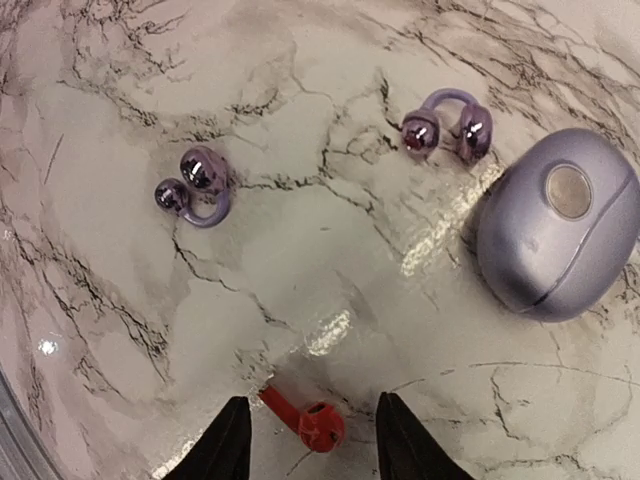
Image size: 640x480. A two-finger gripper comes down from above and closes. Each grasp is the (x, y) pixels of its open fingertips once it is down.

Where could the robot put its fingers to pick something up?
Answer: [[196, 217], [229, 135]]

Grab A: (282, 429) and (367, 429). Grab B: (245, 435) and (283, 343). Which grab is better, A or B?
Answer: A

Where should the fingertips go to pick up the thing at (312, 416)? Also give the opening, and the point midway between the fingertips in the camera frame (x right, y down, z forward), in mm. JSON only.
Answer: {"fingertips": [[273, 415], [376, 423]], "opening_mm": 35, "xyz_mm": [4, 61, 104]}

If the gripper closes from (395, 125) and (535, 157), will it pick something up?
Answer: No

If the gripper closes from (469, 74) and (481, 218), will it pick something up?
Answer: Yes

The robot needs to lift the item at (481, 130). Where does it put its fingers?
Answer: [[459, 93], [475, 192]]

